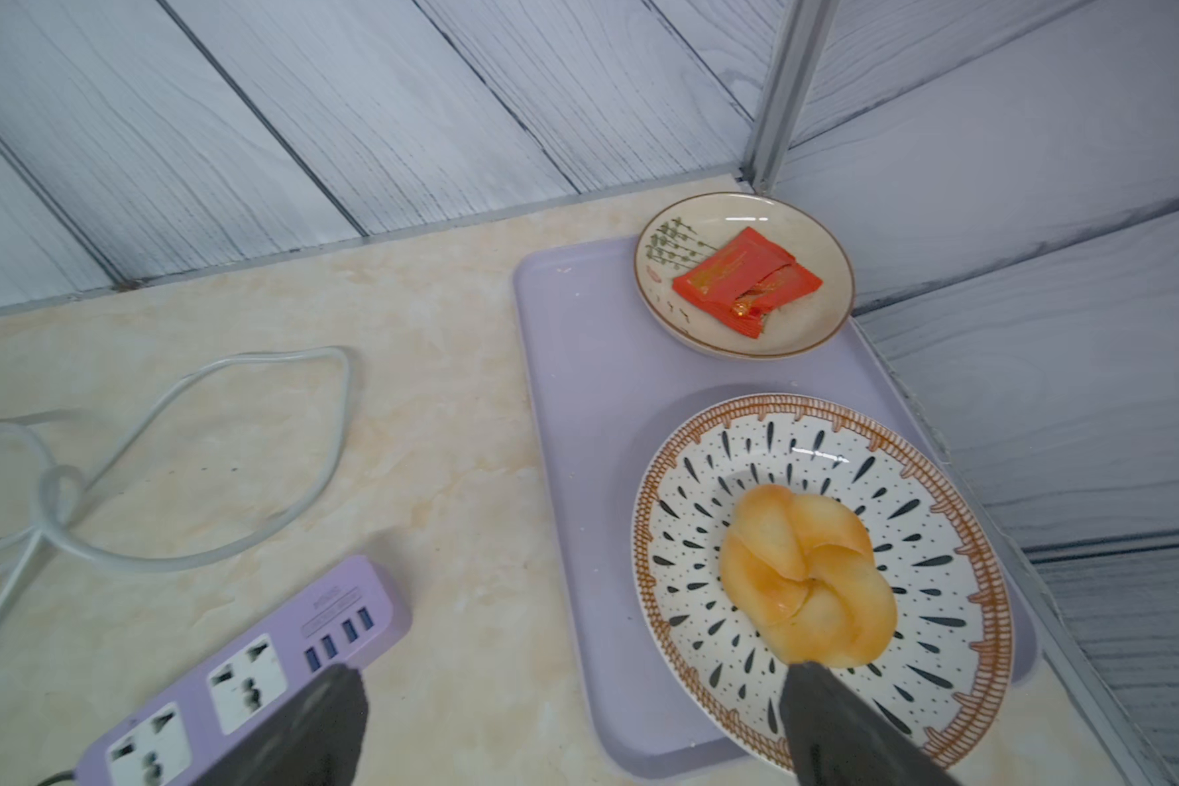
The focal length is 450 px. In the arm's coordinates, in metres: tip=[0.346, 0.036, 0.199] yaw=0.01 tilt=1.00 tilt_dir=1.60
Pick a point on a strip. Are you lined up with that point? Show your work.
Strip: pixel (247, 678)
Spot straight below the gripper: (584, 681)
Offset right in the picture ≈ -0.176 m
Offset up in the picture ≈ -0.001 m
Picture right, in the arm's axes = (cos(yaw), sin(yaw)) = (cos(0.01), sin(0.01)) = (1.000, 0.010)
Picture up, in the arm's axes = (-sin(yaw), cos(yaw)) = (-0.010, 1.000)
Move = offset right × picture right + offset up × picture up = -0.176 × (1.000, 0.010) + (-0.001) × (-0.010, 1.000) = (-0.176, -0.003) m
New position = tip + move = (0.346, 0.036) + (-0.176, -0.003) = (0.170, 0.033) m
Length of the move = √((-0.176)² + (-0.003)²) = 0.176 m
Lined up (within 0.02 m)? 0.176 ≥ 0.02, so no
